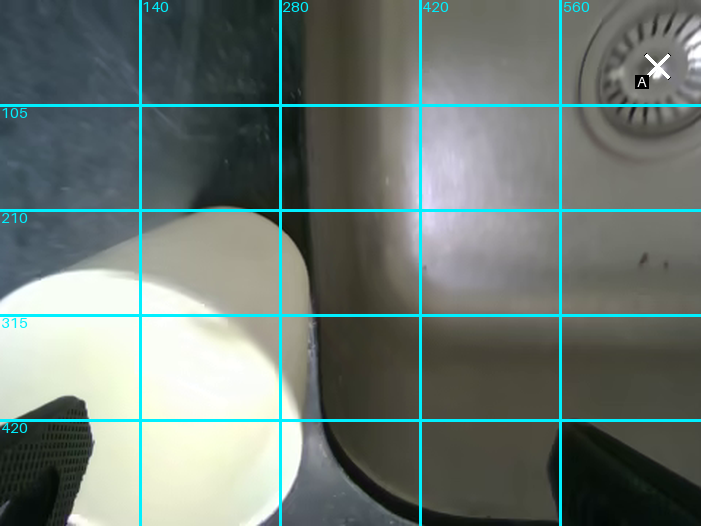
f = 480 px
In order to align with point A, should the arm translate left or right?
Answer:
right
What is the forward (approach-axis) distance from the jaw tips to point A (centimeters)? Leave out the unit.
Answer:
26.2
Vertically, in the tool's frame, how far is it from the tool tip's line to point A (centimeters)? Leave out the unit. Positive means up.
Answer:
4.6
